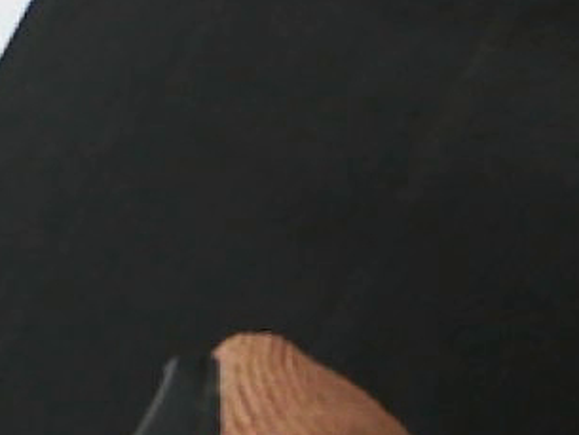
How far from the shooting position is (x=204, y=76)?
2.777 ft

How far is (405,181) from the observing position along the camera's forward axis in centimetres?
68.4

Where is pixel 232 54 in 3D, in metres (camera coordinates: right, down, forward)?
(-0.051, -0.147, 0.833)

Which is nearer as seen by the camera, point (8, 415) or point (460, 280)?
point (460, 280)

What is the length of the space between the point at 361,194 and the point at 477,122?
0.100 metres

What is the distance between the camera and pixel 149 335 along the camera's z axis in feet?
2.597

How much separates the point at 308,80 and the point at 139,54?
22.6 cm

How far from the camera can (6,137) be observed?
101.8 centimetres

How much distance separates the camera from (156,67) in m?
0.892

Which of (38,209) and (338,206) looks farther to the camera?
(38,209)

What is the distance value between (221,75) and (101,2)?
22.9 cm

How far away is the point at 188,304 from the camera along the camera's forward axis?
2.540 ft

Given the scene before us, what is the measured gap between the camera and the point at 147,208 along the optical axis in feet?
2.760

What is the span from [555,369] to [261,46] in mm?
381

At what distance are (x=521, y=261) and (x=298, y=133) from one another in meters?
0.223

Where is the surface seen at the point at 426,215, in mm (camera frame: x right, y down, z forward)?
(95, -2, 665)

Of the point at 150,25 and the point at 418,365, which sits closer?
the point at 418,365

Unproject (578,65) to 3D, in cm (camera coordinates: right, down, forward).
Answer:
(18.8, -10.0, 62.9)

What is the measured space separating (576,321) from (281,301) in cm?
22.4

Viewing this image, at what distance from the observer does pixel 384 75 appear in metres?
0.722

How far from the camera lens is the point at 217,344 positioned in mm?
747
